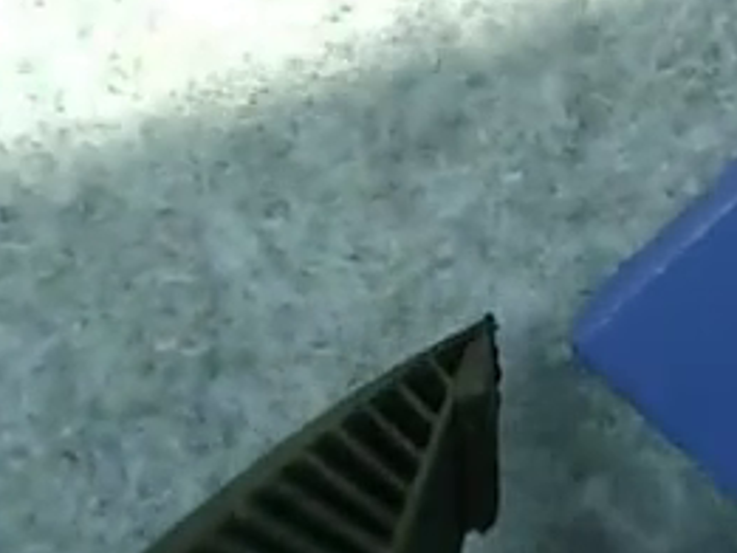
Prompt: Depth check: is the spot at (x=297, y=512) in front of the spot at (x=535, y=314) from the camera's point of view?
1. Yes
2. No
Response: 1.

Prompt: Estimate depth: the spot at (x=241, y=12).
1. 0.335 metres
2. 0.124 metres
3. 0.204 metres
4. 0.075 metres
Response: 2.

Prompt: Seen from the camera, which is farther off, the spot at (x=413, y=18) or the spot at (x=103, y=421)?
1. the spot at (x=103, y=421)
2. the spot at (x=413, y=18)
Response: 1.

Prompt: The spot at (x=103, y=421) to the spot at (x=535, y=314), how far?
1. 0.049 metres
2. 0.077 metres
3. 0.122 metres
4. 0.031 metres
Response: 1.

